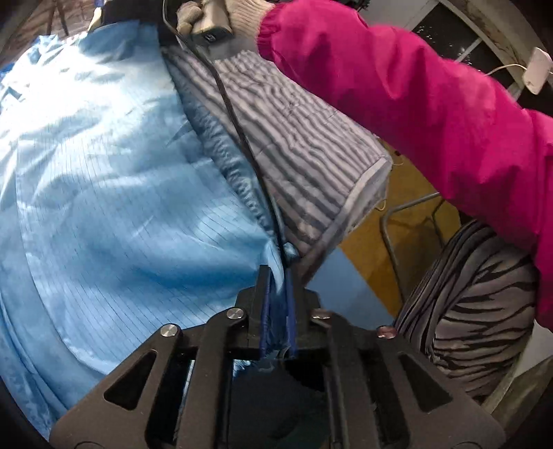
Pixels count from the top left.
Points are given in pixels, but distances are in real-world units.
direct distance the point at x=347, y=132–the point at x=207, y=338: 13.8 inches.
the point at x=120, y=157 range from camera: 5.5 inches.
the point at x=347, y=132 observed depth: 12.6 inches.
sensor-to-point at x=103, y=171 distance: 5.1 inches.
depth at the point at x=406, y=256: 35.3 inches.
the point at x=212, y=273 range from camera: 5.4 inches.
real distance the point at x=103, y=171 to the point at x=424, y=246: 51.2 inches.
